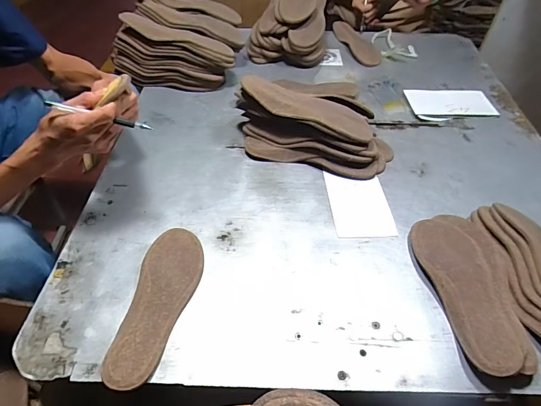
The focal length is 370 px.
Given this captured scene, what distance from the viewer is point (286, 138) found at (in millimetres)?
698

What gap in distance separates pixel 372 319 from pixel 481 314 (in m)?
0.14

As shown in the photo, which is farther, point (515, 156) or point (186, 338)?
point (515, 156)

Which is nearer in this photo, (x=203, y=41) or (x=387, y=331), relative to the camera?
(x=387, y=331)

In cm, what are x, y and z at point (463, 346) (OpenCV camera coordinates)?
(24.7, 18.3, 46.7)

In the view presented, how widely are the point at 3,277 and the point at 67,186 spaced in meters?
0.61

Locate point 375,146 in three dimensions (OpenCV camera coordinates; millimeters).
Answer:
(204, -109, 705)

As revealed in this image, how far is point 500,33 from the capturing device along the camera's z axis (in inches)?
41.36

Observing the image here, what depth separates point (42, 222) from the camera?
1.06 meters

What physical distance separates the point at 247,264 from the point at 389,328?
220mm

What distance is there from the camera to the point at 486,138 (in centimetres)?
78.8

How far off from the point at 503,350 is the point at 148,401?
0.51 metres

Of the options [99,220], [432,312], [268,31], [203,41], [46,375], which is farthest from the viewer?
[268,31]

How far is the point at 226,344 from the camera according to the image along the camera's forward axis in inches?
19.07

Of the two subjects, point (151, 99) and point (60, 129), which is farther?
point (151, 99)

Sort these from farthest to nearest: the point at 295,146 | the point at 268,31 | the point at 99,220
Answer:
the point at 268,31 > the point at 295,146 > the point at 99,220

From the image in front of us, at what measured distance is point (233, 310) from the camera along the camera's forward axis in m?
0.52

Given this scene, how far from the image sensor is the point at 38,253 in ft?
1.91

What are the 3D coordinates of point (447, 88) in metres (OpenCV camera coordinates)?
(0.437, -0.283, 0.902)

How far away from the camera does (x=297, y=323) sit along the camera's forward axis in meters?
0.50

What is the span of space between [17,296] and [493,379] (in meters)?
0.68

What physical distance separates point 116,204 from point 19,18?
0.42 meters

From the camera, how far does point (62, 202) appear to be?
3.569 feet
